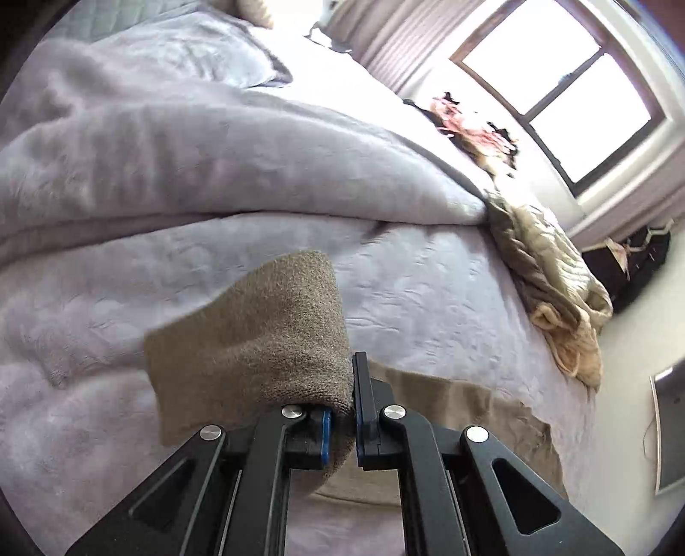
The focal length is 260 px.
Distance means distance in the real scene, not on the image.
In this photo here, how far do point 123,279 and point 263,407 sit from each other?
0.17 metres

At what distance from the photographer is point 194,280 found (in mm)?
188

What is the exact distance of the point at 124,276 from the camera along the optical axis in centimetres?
15.6

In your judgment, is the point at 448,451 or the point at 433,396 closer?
the point at 448,451

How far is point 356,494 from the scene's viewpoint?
0.17 meters

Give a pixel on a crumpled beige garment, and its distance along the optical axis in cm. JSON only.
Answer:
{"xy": [552, 291], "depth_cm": 48.0}

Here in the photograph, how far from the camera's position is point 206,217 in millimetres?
213

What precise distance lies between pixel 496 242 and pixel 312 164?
20.93 inches

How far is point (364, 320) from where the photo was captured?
264 millimetres

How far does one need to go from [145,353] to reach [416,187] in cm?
37.6

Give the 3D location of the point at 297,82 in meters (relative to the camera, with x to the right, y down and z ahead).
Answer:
(-0.124, -0.566, 0.550)

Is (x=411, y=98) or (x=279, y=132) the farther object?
(x=411, y=98)

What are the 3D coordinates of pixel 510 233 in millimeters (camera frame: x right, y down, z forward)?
(394, -132, 526)

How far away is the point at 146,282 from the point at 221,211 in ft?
0.31

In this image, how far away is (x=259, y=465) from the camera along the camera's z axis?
5.2 cm

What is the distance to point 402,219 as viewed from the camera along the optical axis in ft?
1.24

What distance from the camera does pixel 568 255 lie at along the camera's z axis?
64.2 cm

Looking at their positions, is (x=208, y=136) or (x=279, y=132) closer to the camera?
(x=208, y=136)
